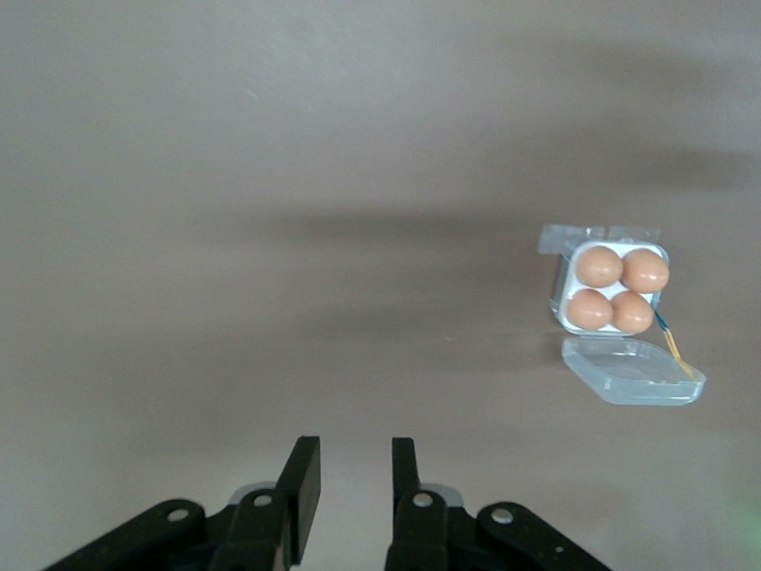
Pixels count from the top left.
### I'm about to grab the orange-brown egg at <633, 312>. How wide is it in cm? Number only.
4.0

